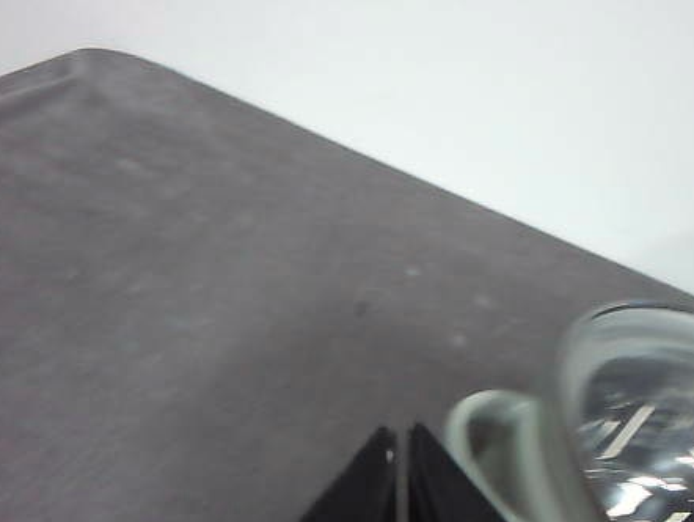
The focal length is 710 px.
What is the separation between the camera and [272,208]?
0.610 meters

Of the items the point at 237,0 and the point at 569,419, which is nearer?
the point at 569,419

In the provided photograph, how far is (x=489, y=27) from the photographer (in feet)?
2.263

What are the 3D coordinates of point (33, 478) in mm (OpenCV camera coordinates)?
(-136, 95, 325)

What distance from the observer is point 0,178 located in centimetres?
51.1

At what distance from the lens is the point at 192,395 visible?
39.7 cm

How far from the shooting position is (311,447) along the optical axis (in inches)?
15.48

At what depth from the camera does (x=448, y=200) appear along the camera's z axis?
0.760 metres

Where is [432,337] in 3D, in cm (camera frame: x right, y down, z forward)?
(6.3, 5.7, 52.5)

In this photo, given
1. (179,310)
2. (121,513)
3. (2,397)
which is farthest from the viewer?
(179,310)

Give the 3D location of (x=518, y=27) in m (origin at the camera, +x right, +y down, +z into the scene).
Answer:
(0.166, -0.226, 0.685)

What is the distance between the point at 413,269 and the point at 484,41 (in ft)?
0.830

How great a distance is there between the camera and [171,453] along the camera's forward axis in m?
0.360

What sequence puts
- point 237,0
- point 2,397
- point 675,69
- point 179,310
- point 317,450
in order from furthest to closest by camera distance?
point 237,0, point 675,69, point 179,310, point 317,450, point 2,397

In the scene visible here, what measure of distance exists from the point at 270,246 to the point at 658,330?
309 mm

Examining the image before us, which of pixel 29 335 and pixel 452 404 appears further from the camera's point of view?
pixel 452 404

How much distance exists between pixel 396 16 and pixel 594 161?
25.0 cm

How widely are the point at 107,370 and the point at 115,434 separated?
45 millimetres

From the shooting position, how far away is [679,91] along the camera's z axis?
2.237 ft

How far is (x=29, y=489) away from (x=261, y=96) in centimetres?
52.2

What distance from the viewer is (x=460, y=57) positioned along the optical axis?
707mm

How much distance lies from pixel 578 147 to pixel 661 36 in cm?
12.8

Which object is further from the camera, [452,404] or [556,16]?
[556,16]
